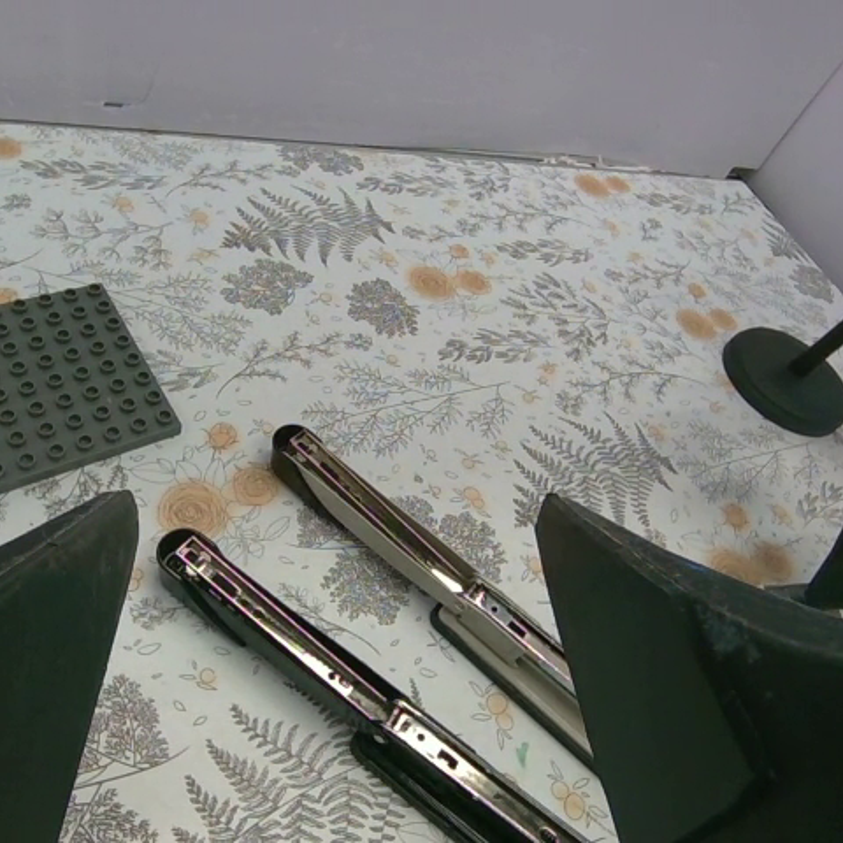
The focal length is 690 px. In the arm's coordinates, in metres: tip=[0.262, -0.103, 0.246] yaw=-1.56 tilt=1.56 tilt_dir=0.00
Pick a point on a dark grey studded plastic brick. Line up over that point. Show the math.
Dark grey studded plastic brick: at (32, 387)
Spot straight below the gripper: (207, 759)
Gap right in the image ≈ -0.127 m
Gap up in the image ≈ 0.188 m
Image right, in the arm's axes = (cos(yaw), sin(yaw)) = (cos(-1.56), sin(-1.56)) = (0.011, -1.000)
Image up, in the arm's axes = (-sin(yaw), cos(yaw)) = (1.000, 0.011)
Move = gap right * image right + gap up * image up = -0.127 * (0.011, -1.000) + 0.188 * (1.000, 0.011) = (0.187, 0.129) m
Goal = tip + move = (0.262, -0.103) + (0.187, 0.129) = (0.449, 0.026) m
Length of the move = sqrt(0.187^2 + 0.129^2) = 0.227 m
Lined up to begin with (within 0.02 m)? 0.227 >= 0.02, so no
